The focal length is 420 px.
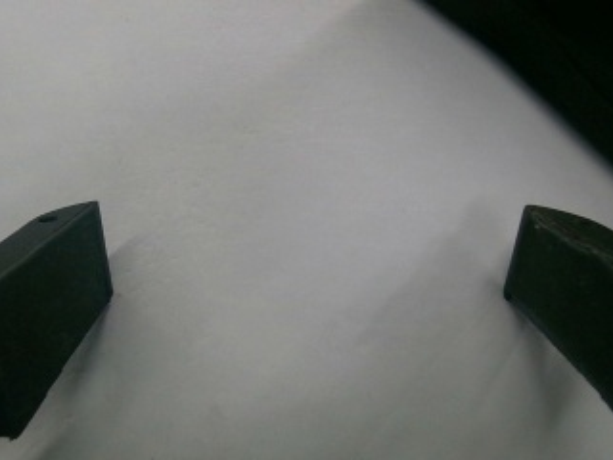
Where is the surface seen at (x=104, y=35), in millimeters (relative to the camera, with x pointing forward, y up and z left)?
(124, 60, 63)

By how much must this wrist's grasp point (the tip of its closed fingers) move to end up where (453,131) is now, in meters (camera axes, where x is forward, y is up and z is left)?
(0.005, 0.034, -0.037)

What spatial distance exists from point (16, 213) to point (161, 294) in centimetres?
4.4

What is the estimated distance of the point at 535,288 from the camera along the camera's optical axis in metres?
0.08

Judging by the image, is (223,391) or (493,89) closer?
(223,391)

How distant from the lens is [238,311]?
93mm

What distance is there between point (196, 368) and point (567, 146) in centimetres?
11.4

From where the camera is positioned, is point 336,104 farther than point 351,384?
Yes

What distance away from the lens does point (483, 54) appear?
0.13 metres

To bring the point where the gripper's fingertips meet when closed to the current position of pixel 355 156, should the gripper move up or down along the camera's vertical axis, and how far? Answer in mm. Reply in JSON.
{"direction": "up", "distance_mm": 26}

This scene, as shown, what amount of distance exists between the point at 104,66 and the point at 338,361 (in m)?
0.11

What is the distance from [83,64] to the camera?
0.12 metres

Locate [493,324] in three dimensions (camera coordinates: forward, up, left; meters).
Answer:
(0.096, -0.022, -0.042)

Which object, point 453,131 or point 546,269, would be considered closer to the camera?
point 546,269

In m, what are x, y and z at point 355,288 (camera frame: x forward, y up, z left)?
(0.097, -0.014, -0.011)

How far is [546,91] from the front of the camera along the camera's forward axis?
5.03 inches

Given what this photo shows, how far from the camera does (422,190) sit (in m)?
0.11

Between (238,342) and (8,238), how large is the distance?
0.05 metres

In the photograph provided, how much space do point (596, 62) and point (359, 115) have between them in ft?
0.23

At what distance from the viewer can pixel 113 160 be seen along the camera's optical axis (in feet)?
0.35

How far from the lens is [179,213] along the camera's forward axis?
0.10m

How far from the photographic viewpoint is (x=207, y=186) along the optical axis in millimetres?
105

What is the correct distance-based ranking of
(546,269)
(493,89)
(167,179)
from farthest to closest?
(493,89)
(167,179)
(546,269)

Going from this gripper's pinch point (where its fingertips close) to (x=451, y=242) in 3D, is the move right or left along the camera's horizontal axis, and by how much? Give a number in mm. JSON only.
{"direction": "right", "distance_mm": 32}

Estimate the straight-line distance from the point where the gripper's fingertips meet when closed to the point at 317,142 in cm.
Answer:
3.0

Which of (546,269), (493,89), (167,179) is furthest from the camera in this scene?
(493,89)

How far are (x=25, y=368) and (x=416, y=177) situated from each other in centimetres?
9.4
